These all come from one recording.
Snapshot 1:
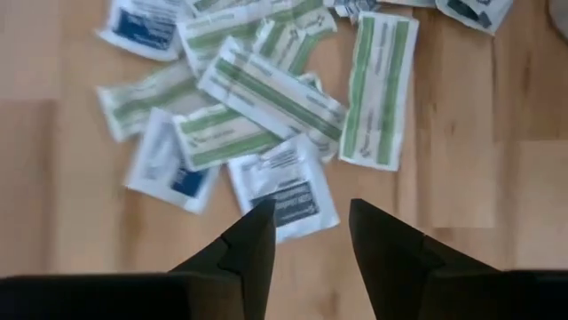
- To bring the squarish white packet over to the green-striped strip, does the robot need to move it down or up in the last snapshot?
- up
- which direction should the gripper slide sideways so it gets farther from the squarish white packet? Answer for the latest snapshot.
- right
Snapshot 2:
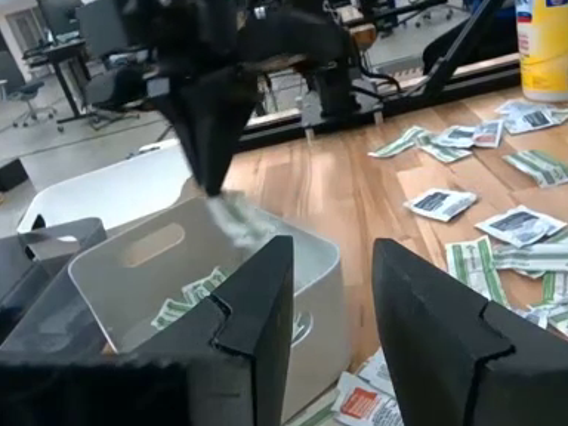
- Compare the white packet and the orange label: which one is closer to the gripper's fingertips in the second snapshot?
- the orange label
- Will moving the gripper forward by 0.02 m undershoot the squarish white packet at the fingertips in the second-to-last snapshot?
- yes
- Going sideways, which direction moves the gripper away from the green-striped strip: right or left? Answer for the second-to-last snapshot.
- right
